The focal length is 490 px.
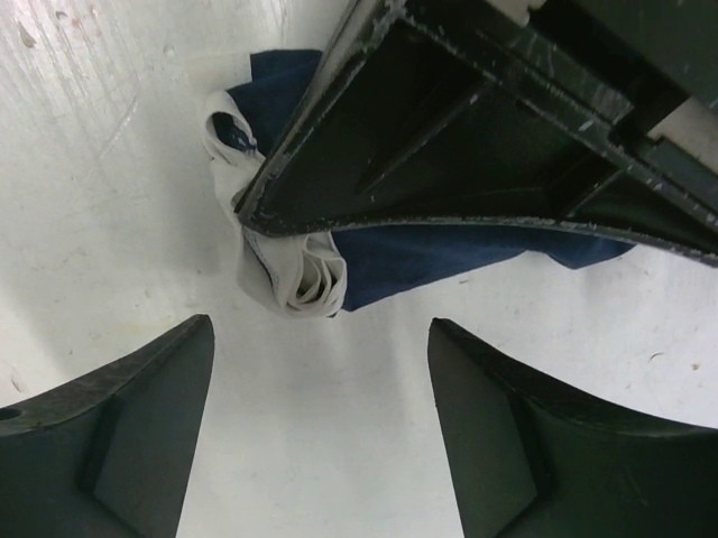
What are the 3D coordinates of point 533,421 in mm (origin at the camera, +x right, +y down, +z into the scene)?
(26, 23, 75)

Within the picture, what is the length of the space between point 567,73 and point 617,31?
0.011 metres

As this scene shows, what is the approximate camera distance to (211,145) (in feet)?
0.462

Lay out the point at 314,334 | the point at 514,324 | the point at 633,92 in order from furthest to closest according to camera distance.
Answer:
the point at 514,324 > the point at 314,334 > the point at 633,92

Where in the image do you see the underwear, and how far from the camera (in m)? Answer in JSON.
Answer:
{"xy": [441, 256], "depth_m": 0.171}

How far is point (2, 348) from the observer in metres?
0.153

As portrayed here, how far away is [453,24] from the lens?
0.264 feet

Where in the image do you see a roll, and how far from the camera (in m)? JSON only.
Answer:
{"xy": [305, 281], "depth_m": 0.152}

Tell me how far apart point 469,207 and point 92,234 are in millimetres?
112

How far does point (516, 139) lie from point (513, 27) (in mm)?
33

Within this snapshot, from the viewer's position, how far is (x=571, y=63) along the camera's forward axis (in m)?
0.084

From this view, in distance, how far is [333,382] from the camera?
0.195 metres

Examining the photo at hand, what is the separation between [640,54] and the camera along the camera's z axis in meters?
0.077

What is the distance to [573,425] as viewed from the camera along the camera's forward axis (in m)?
0.066

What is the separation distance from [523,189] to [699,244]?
4.1 centimetres

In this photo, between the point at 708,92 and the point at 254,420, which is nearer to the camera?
the point at 708,92

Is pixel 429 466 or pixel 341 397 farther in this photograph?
pixel 429 466

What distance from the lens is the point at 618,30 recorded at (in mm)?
75

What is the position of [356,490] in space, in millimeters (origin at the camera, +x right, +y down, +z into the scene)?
(-2, 104, 228)
